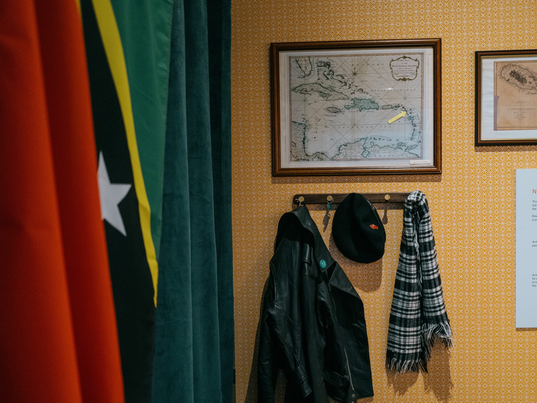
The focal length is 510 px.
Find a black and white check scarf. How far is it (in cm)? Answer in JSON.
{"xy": [416, 294], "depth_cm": 179.9}
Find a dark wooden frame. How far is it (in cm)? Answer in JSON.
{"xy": [356, 46], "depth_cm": 183.0}
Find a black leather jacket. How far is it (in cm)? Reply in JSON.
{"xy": [311, 333], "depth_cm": 176.2}
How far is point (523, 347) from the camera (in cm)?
184.9
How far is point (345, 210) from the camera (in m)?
1.830
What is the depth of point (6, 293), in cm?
77.1
